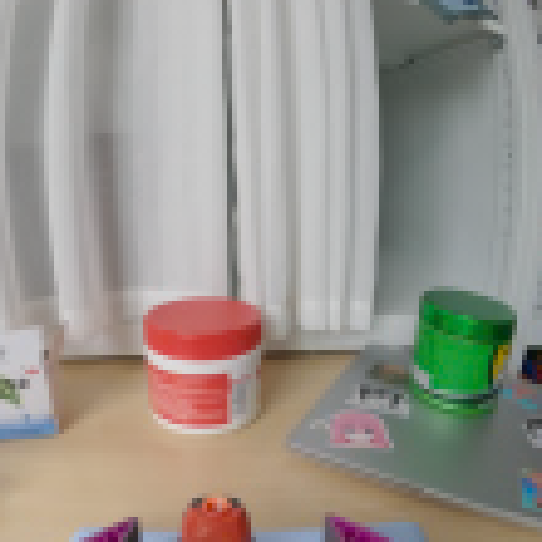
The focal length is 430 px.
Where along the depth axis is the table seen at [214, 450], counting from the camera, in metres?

Roughly 0.304 metres from the viewpoint.

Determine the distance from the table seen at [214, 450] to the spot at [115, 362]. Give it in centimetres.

Roughly 19.6 centimetres.

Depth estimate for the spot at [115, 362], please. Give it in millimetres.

Roughly 447 millimetres.

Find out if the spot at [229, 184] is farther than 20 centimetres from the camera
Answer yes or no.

Yes.

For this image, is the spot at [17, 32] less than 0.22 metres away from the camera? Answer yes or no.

No.

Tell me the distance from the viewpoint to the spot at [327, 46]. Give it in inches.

It's 14.2 inches away.

